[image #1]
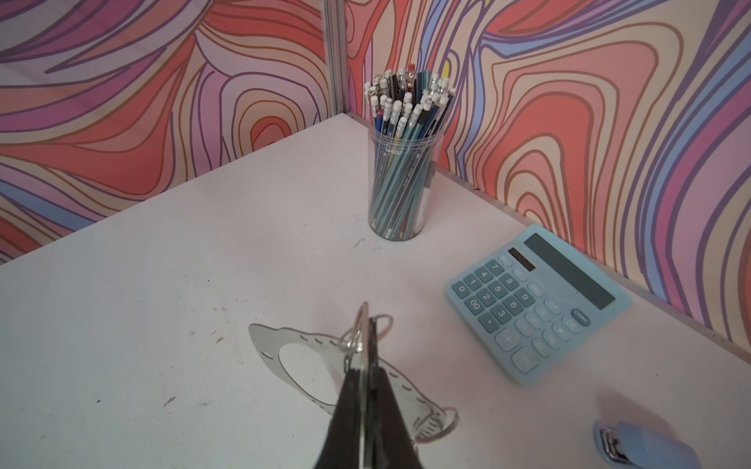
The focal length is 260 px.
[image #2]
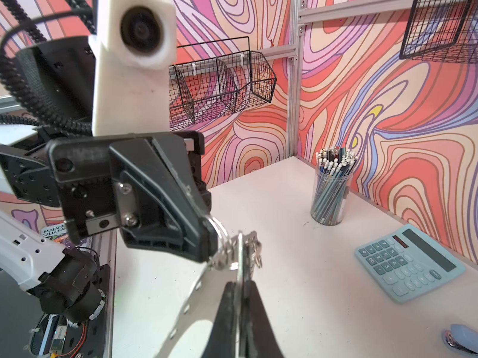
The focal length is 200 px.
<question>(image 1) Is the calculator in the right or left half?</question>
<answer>right</answer>
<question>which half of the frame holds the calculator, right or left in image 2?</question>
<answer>right</answer>
